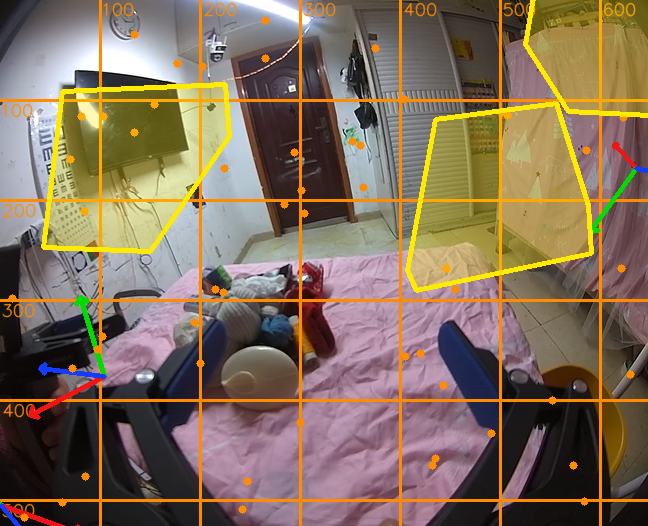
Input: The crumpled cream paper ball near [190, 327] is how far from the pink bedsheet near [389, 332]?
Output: 0.24 metres
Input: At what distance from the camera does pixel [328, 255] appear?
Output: 2.15 metres
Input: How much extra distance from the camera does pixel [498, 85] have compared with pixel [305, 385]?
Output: 1.24 metres
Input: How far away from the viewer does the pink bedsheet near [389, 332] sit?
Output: 0.26 metres
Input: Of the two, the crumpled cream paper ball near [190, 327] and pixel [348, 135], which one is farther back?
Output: pixel [348, 135]
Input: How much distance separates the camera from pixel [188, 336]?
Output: 0.28 metres
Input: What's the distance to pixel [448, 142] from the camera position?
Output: 1.74 metres
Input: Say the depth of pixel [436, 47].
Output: 1.34 metres
